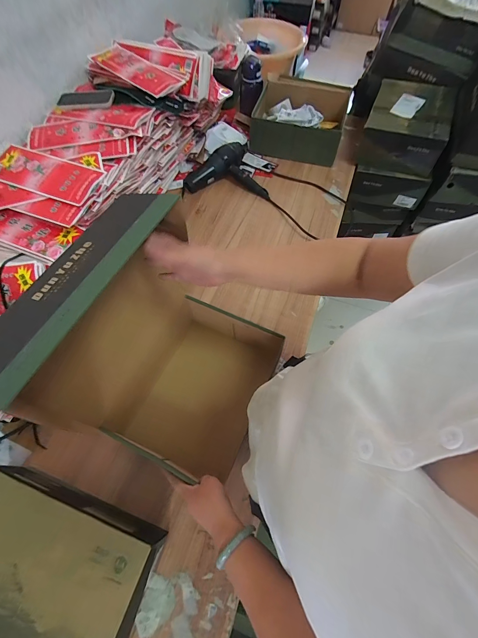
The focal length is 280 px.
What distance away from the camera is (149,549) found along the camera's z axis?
0.434 metres

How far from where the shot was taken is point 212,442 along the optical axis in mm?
655

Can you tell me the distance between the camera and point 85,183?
2.261 ft

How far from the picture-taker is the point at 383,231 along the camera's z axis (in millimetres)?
1287

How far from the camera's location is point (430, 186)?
97.7cm

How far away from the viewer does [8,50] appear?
0.689 m

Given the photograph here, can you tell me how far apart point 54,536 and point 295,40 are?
213.0 centimetres

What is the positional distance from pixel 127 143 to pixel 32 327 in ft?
2.203

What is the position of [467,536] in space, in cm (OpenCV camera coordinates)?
(11.1, 10.5, 13.7)

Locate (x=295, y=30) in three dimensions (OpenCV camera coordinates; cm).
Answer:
(28.1, -143.8, 141.0)

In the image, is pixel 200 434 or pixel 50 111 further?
pixel 50 111

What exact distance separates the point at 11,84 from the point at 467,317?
1101 mm

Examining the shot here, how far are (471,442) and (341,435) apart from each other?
8.4cm

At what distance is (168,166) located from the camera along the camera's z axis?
3.147ft

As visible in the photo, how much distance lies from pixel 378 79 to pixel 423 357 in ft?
4.466

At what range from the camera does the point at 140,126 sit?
77.4 centimetres

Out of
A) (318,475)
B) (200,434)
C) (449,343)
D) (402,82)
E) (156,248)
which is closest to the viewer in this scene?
(449,343)

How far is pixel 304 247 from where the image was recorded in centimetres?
40.3

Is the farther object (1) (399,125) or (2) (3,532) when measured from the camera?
(1) (399,125)

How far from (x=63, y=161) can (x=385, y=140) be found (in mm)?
979

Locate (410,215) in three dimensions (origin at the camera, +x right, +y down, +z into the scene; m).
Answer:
(0.689, -0.415, 1.133)

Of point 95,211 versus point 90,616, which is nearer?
point 90,616

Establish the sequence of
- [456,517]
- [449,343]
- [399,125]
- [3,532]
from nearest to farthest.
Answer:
[456,517] → [449,343] → [3,532] → [399,125]
